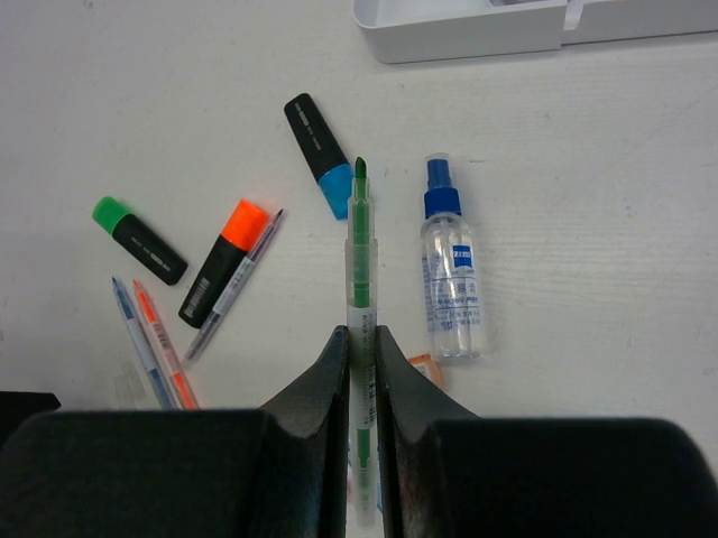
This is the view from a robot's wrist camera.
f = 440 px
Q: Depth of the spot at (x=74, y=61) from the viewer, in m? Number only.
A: 0.437
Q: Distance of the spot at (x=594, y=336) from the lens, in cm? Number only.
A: 25.7
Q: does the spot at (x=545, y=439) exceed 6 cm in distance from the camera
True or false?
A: False.
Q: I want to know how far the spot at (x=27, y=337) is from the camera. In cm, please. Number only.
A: 40.5
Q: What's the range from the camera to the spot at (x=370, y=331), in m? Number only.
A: 0.137
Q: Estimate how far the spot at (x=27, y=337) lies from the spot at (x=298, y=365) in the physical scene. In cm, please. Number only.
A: 28.2
